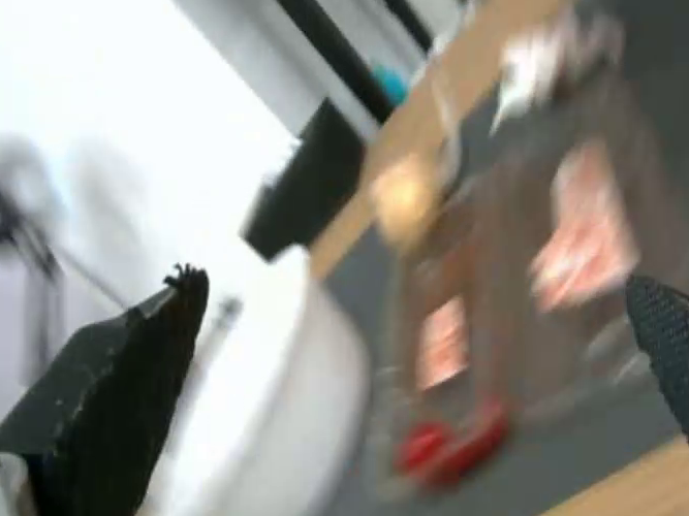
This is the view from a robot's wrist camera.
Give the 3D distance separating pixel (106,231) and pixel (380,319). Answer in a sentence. The straight-line distance between pixel (106,231) and pixel (380,319) is 795 mm.
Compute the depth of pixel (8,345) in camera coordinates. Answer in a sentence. From where the picture was taken, pixel (8,345) is about 1307 mm away.
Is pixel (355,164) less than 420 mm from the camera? No.
